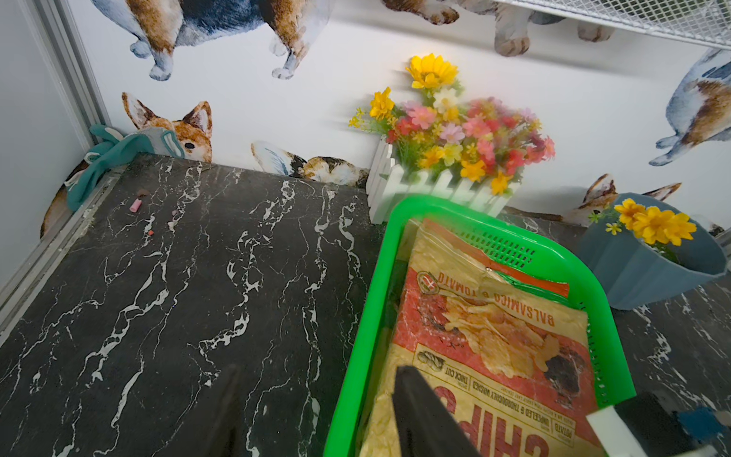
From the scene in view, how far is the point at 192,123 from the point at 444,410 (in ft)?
1.870

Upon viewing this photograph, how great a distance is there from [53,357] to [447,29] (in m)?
0.597

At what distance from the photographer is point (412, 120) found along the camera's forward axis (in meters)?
0.415

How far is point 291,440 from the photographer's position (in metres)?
0.333

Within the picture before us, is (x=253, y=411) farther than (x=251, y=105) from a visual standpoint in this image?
No

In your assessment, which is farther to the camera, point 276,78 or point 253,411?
point 276,78

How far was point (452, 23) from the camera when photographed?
0.424 meters

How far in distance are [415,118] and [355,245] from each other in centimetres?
19.8

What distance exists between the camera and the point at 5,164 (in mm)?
343

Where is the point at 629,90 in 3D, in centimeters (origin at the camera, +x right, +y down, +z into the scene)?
(38.1, -19.1, 50.9)

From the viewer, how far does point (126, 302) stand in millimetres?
363

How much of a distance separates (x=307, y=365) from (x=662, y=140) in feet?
2.115

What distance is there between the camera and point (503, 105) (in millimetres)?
508

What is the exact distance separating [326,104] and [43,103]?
0.409 meters

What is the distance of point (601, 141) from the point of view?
0.570m

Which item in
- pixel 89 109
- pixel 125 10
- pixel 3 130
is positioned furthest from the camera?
pixel 89 109

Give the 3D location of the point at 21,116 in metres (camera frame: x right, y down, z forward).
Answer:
(-0.455, -0.138, 0.353)

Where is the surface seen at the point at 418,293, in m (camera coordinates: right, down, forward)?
(0.055, 0.065, 0.369)

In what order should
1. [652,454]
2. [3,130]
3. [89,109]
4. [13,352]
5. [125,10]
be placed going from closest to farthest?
[652,454]
[13,352]
[3,130]
[125,10]
[89,109]

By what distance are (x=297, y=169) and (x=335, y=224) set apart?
0.141 metres

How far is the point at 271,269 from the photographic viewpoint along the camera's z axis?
0.441 metres

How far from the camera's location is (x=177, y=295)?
1.262 feet

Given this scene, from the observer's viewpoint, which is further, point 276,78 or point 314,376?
point 276,78
